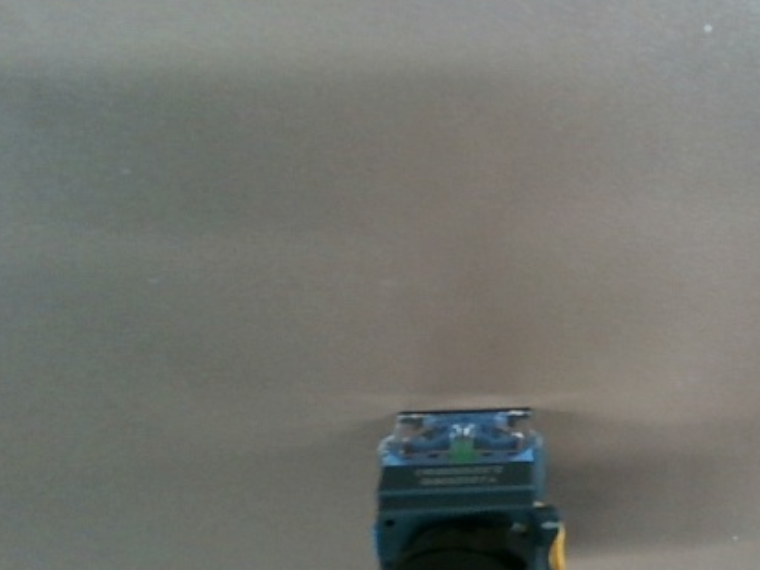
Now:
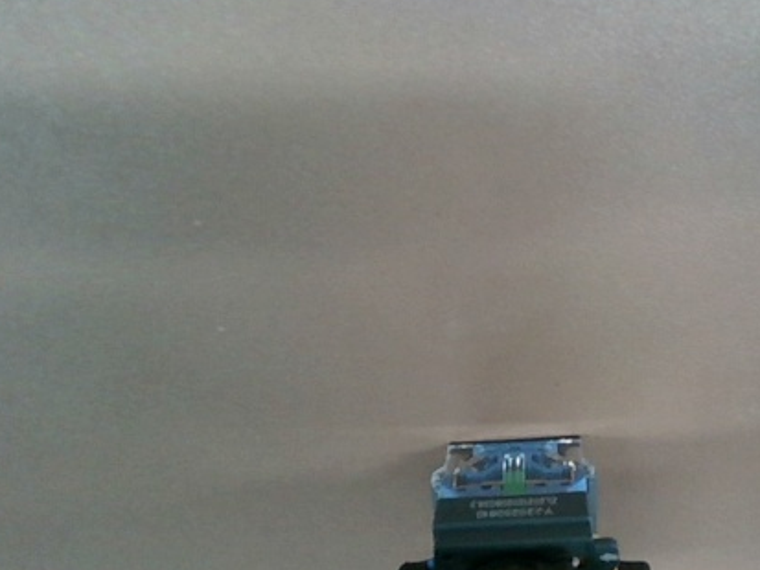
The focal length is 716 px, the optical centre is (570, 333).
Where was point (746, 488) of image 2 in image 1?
[686, 458]
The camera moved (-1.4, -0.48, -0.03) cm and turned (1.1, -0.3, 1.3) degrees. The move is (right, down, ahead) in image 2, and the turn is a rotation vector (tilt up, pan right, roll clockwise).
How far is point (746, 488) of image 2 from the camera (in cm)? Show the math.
Same point in image 1: (686, 458)
Lens distortion: small
Without the rotation = (686, 458) rotated by (-1.1, 0.3, -1.3) degrees = (693, 470)
Disparity in x = 693 - 746 = -53 px
Pixels from centre = 693 - 570 = 123 px
Depth = (focal length * move right - pixels from centre * move ahead) / disparity = (716 * (-1.4) - 123 * (-0.03)) / (-53) = (-1002.4 - (-3.69)) / (-53) = -998.71 / (-53) = 18.8 cm
